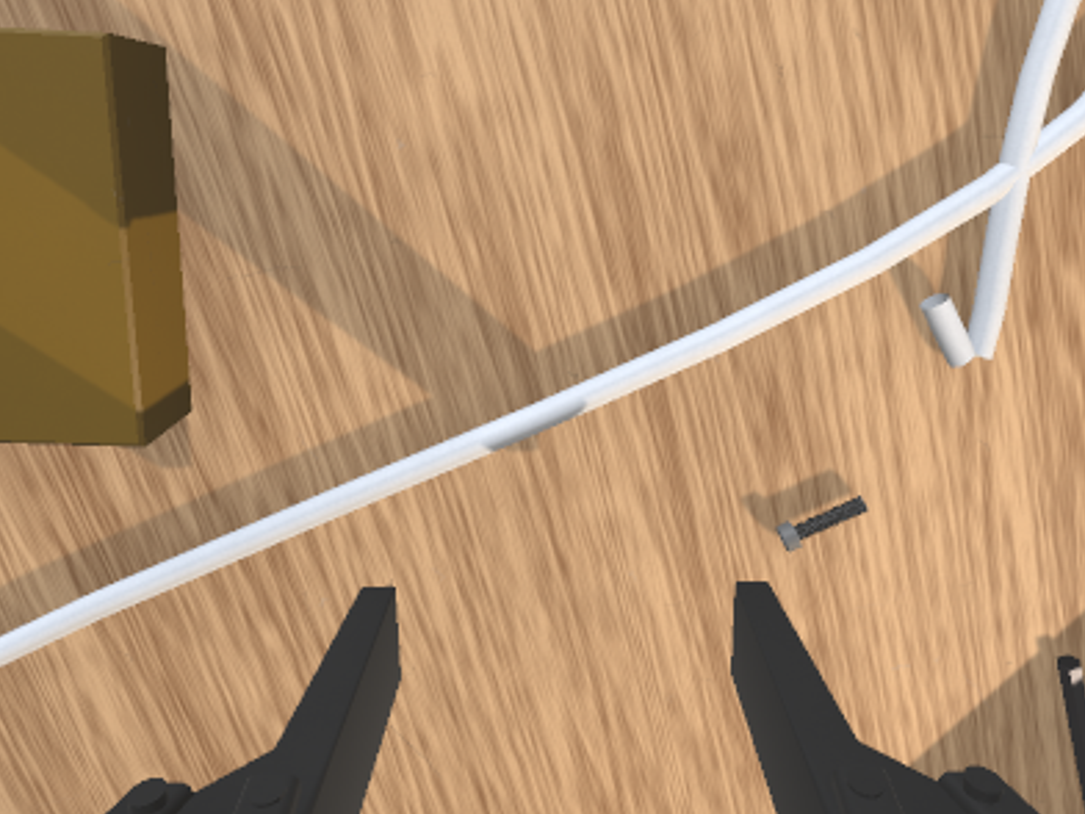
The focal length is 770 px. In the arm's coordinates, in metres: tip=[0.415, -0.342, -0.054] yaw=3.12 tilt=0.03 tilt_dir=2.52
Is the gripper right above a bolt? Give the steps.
Bolt: pixel (820, 521)
Spot straight below the gripper: (562, 558)
Error right in the picture ~ 0.057 m
Error up in the picture ~ 0.010 m
Picture right, in the arm's axes = (cos(yaw), sin(yaw)) = (cos(3.12), sin(3.12)) = (-1.000, 0.022)
Picture up, in the arm's axes = (-sin(yaw), cos(yaw)) = (-0.022, -1.000)
Move = error right * picture right + error up * picture up = 0.057 * (-1.000, 0.022) + 0.010 * (-0.022, -1.000) = (-0.057, -0.009) m
Target = tip + move = (0.415, -0.342) + (-0.057, -0.009) = (0.358, -0.351) m
Distance to move = sqrt((-0.057)**2 + (-0.009)**2) = 0.058 m
Lined up (within 0.02 m)? 0.058 >= 0.02, so no
